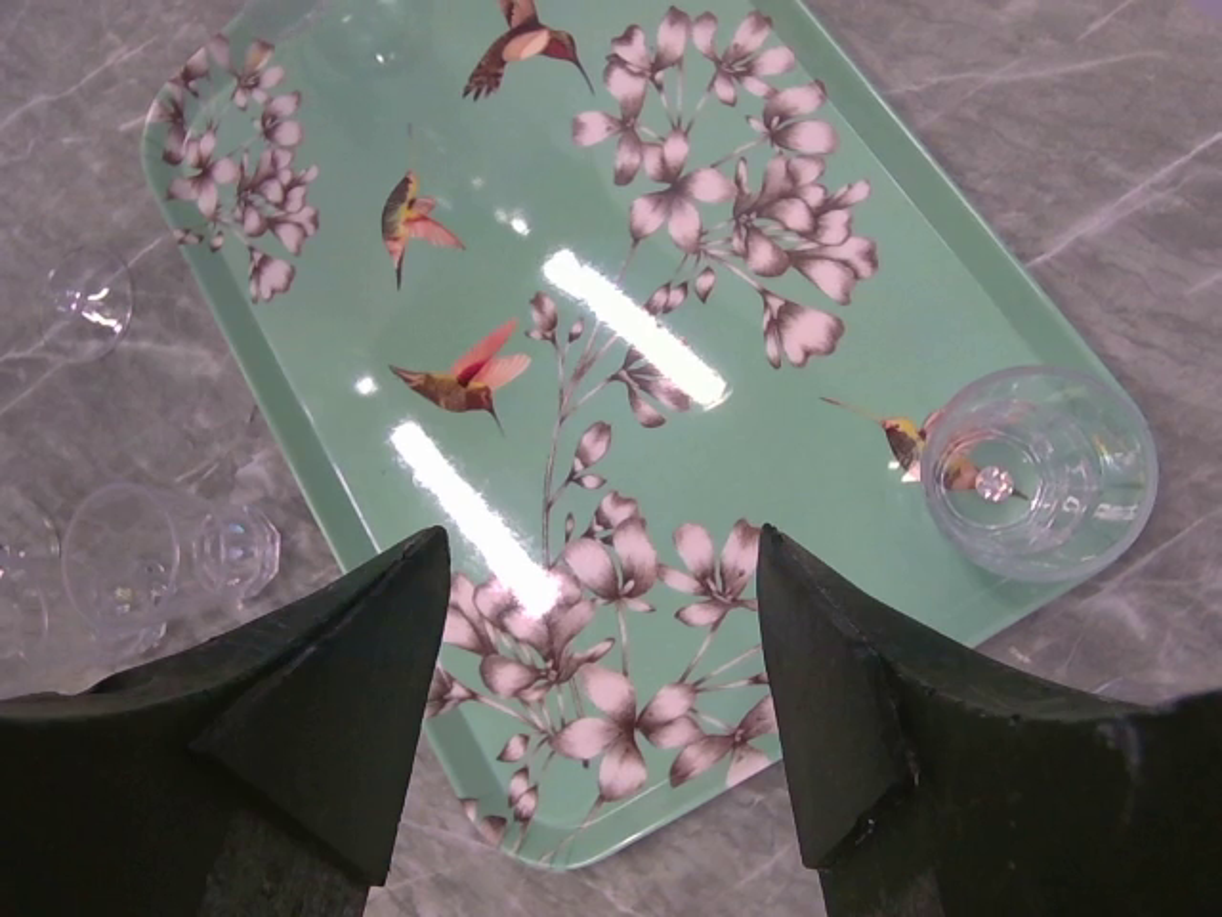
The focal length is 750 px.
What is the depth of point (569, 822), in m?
0.321
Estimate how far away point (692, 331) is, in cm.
32.4
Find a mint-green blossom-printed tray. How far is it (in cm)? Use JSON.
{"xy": [545, 314], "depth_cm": 34.4}
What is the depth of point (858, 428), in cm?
30.3
